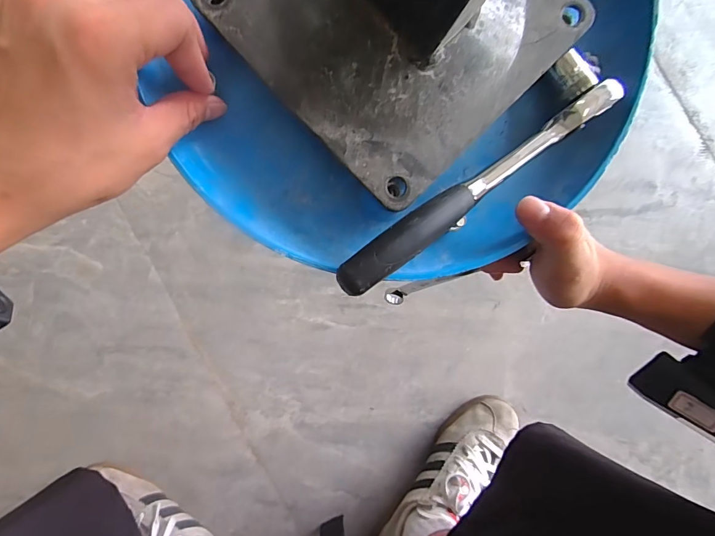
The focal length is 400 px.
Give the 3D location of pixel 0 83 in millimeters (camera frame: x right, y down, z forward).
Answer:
(-131, -68, 135)

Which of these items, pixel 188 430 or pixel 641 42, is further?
pixel 188 430

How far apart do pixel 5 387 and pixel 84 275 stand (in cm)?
18.2

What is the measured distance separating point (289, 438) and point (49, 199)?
1.558 ft

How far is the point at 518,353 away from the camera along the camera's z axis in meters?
0.60

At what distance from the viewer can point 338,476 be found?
21.51 inches

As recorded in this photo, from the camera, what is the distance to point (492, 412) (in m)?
0.56

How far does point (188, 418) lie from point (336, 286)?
0.27 metres

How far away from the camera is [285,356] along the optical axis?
1.796ft

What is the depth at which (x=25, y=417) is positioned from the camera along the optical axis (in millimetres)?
498

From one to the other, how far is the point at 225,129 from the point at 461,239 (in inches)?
6.27

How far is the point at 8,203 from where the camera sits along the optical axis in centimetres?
14.4

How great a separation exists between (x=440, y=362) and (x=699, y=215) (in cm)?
44.8

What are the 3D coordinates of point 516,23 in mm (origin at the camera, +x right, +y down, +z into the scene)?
(86, -134, 230)

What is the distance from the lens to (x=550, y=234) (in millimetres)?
234

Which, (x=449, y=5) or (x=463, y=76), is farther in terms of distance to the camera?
(x=463, y=76)

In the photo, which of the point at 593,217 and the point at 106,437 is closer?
the point at 106,437

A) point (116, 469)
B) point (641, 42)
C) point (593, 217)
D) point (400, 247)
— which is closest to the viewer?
point (400, 247)

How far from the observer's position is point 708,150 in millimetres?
662

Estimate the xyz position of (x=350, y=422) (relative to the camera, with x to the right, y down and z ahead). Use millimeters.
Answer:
(-12, 214, 558)

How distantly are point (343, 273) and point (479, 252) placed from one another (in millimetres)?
93

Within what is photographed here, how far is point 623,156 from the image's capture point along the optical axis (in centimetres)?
63.9

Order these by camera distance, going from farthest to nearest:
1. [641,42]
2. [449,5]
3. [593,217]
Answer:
1. [593,217]
2. [641,42]
3. [449,5]
